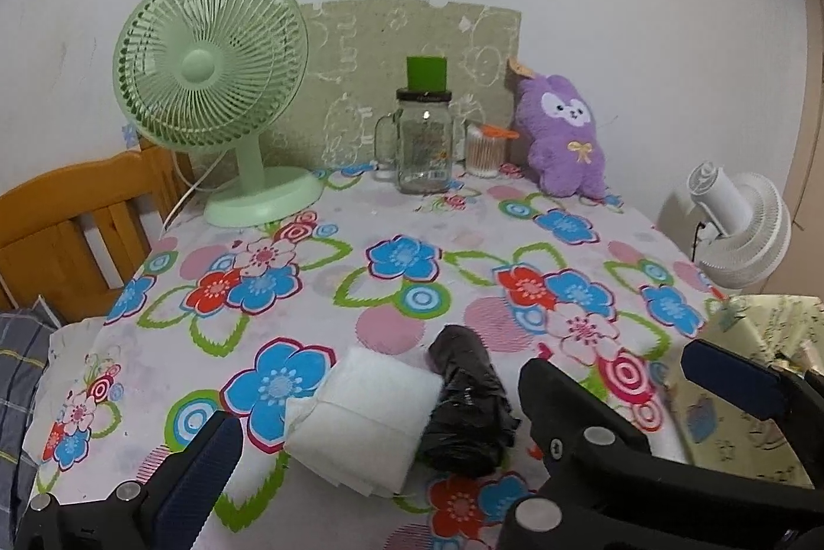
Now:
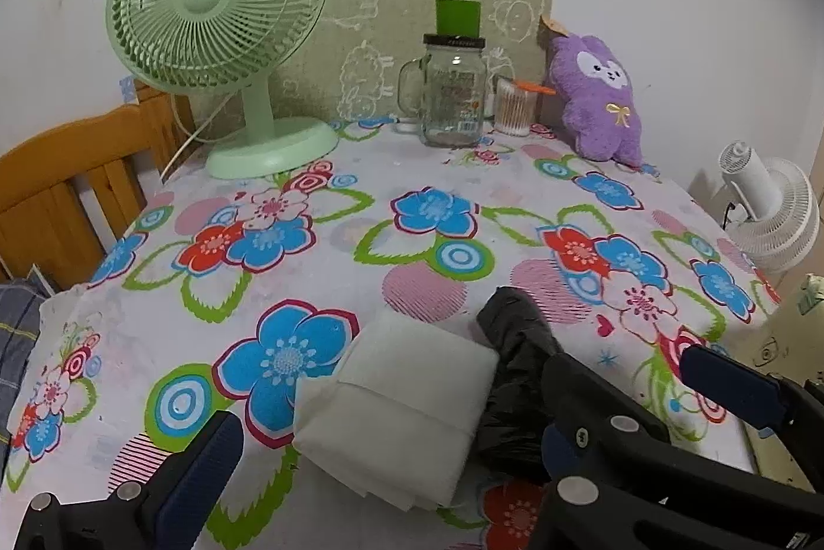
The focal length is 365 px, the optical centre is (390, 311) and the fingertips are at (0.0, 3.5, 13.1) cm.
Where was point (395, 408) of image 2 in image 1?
[360, 420]
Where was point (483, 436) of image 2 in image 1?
[427, 441]
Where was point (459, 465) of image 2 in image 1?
[408, 462]
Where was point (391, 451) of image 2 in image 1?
[357, 452]
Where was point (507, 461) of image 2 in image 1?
[443, 458]
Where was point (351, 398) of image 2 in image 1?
[328, 413]
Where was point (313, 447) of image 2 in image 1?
[299, 450]
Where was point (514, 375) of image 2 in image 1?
[451, 394]
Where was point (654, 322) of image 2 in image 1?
[594, 346]
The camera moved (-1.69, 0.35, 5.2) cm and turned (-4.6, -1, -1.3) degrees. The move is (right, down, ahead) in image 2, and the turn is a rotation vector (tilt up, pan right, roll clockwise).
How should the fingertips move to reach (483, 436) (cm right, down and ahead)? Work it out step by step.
In image 1: (427, 441)
Lens distortion: too large to triangulate
Estimated depth ≈ 13.9 cm
Right of the camera ≈ 3.8 cm
Down from the camera ≈ 5.1 cm
From the fingertips = (right, down, depth) - fingertips = (3.8, 5.1, 13.9) - (0.0, 3.5, 13.1) = (3.8, 1.6, 0.8) cm
Between the fingers? maybe
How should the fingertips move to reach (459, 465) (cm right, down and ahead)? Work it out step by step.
In image 1: (408, 462)
Lens distortion: too large to triangulate
Estimated depth ≈ 13.2 cm
Right of the camera ≈ 2.7 cm
Down from the camera ≈ 6.0 cm
From the fingertips = (right, down, depth) - fingertips = (2.7, 6.0, 13.2) - (0.0, 3.5, 13.1) = (2.7, 2.5, 0.1) cm
Between the fingers? no
